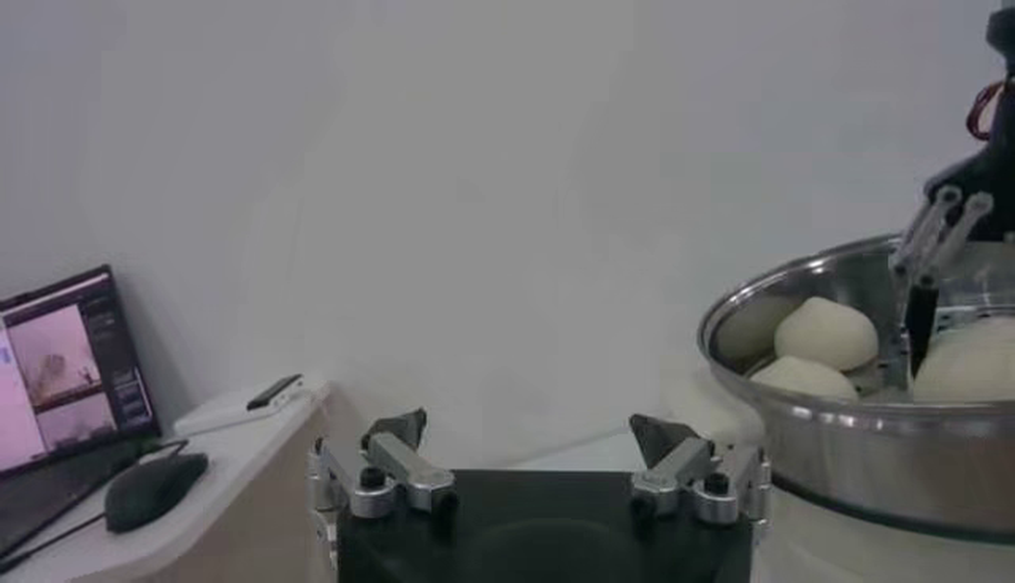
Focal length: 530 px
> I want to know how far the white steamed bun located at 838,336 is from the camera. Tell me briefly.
Maybe 43.0 cm.
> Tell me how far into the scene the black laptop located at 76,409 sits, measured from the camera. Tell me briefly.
Depth: 72.2 cm.
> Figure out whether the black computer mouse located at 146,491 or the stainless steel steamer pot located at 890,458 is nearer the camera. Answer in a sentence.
It looks like the stainless steel steamer pot is nearer.
